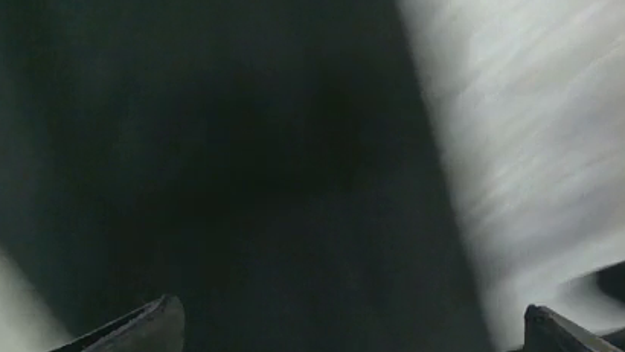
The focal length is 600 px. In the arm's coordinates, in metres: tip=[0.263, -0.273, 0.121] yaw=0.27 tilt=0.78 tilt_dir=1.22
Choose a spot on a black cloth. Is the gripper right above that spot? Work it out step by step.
Black cloth: at (240, 150)
Where the gripper would land: (224, 220)
Offset right in the image ≈ 0.008 m
Offset up in the image ≈ 0.028 m
Image right, in the arm's axes = (cos(yaw), sin(yaw)) = (cos(0.27), sin(0.27)) = (0.964, 0.267)
Image up, in the arm's axes = (-sin(yaw), cos(yaw)) = (-0.267, 0.964)
Move = offset right × image right + offset up × image up = 0.008 × (0.964, 0.267) + 0.028 × (-0.267, 0.964) = (0.000, 0.029) m
Target = tip + move = (0.263, -0.273) + (0.000, 0.029) = (0.263, -0.244) m
Distance to move = √(0.000² + 0.029²) = 0.029 m
Lined up (within 0.02 m)? 0.029 ≥ 0.02, so no
